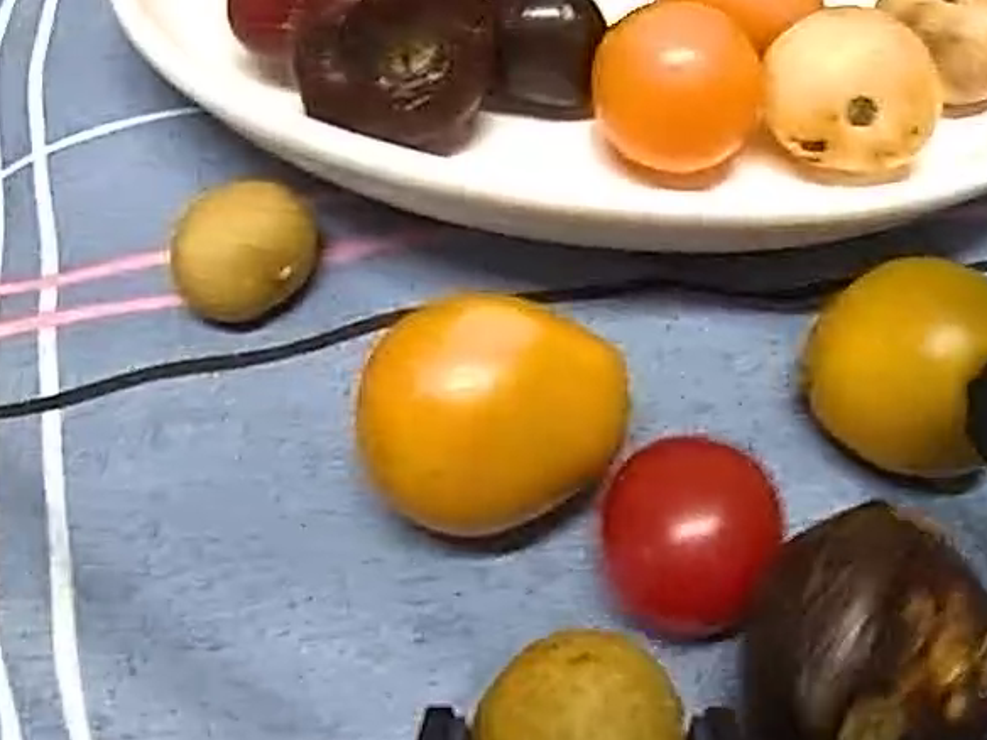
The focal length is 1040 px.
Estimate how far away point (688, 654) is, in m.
0.158
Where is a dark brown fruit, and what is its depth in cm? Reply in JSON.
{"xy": [879, 663], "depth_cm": 12.7}
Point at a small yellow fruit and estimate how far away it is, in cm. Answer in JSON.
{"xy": [577, 737], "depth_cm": 11.0}
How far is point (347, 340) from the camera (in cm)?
18.6
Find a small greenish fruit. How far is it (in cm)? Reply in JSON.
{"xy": [245, 255], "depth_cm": 17.6}
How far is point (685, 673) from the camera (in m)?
0.156
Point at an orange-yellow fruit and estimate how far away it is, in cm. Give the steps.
Location: (482, 406)
Opposite edges: (355, 418), (631, 418)
Apparent size = 631 − 355 = 276 px
Physical size ≈ 4.1 cm
Depth = focal length × physical size ÷ apparent size = 1040 × 4.1 ÷ 276 = 15.4 cm
